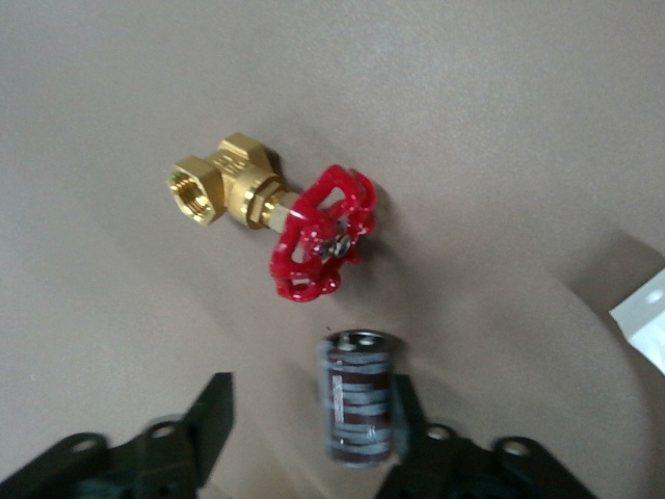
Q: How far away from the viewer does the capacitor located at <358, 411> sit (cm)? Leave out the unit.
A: 14.9
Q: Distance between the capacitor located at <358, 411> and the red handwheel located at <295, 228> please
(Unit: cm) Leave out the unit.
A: 7.2
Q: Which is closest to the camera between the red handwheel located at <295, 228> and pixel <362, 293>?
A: red handwheel located at <295, 228>
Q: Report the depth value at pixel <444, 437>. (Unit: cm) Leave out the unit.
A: 11.1
